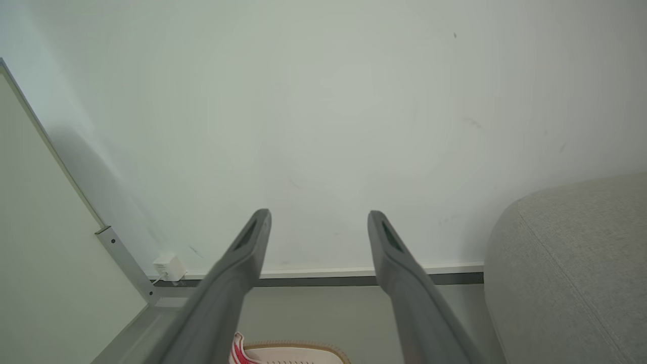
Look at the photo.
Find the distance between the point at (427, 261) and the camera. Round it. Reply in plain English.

That's 67 cm.

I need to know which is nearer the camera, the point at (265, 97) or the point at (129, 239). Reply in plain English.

The point at (265, 97) is nearer the lens.

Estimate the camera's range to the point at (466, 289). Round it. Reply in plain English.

65 cm.

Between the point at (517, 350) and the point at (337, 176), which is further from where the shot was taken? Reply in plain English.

The point at (337, 176) is more distant.

